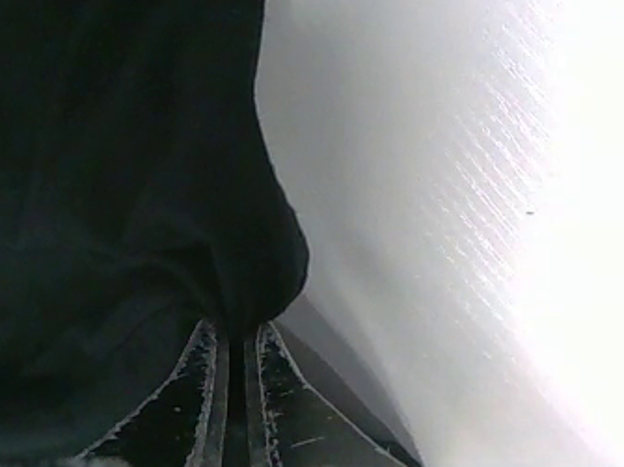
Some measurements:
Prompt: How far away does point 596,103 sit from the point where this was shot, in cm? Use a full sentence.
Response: The distance between the lens and point 596,103 is 15.4 cm.

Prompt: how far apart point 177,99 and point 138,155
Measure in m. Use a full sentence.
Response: The distance of point 177,99 from point 138,155 is about 0.018 m.

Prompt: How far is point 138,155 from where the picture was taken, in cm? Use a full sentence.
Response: Point 138,155 sits 18.2 cm from the camera.

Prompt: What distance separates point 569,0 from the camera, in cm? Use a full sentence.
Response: In camera coordinates, point 569,0 has a depth of 14.7 cm.

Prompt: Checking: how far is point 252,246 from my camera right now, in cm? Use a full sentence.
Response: In camera coordinates, point 252,246 has a depth of 18.5 cm.

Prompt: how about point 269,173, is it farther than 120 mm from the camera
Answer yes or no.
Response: yes

